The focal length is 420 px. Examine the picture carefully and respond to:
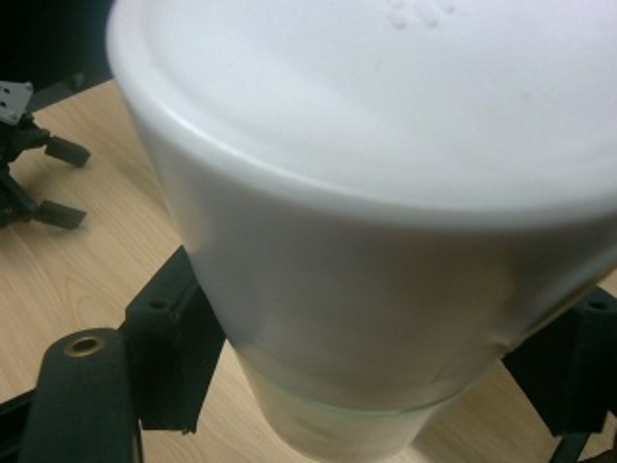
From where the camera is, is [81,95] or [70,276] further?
[81,95]

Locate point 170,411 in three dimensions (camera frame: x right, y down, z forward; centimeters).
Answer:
(-2.4, 3.2, 7.4)

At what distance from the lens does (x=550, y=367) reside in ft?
0.25

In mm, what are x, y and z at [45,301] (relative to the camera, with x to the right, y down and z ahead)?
(-220, 59, 354)

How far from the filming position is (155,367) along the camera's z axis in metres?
0.07

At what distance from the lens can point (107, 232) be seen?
0.40m

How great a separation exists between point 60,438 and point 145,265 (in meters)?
0.35

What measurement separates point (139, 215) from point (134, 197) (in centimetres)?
2.7

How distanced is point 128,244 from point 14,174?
0.589 ft

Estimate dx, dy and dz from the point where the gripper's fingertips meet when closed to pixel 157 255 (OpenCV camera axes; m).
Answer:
(-0.148, 0.015, 0.271)

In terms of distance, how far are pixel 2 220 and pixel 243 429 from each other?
265mm

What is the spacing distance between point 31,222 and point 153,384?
419 mm

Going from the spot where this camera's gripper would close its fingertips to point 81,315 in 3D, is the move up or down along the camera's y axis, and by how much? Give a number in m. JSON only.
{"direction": "down", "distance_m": 0.062}

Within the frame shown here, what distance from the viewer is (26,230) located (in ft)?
1.33

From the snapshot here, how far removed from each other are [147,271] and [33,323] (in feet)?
0.31

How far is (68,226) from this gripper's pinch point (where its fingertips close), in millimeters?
370

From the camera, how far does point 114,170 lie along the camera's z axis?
459 millimetres

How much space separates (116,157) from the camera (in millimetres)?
473

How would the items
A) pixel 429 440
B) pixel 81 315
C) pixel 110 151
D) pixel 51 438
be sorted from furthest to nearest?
1. pixel 110 151
2. pixel 81 315
3. pixel 429 440
4. pixel 51 438

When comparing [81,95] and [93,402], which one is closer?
[93,402]

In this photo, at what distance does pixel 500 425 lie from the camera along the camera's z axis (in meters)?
0.27

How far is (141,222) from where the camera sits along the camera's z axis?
0.41 m

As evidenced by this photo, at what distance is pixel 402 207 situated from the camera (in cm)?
3.5

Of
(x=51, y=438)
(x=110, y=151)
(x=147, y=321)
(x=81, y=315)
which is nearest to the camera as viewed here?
(x=51, y=438)

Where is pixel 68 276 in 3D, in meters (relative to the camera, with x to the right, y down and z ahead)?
(-0.210, 0.040, 0.370)

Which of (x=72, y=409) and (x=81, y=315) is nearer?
(x=72, y=409)

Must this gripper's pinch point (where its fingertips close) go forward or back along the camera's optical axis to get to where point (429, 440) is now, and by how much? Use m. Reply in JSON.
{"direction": "forward", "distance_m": 0.148}
